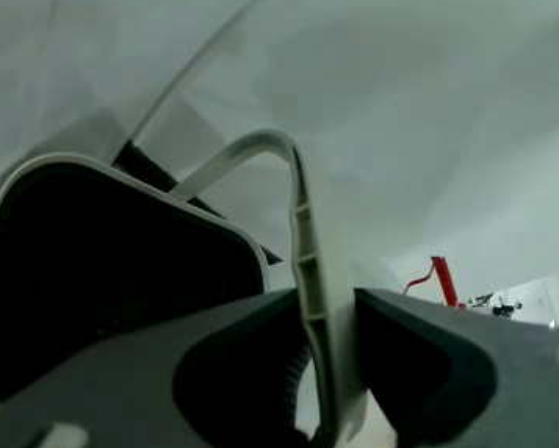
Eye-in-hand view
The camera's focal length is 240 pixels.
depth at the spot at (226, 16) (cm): 20.0
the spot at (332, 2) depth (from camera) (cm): 16.6
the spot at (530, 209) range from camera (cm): 30.1
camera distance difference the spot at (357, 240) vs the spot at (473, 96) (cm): 30.0
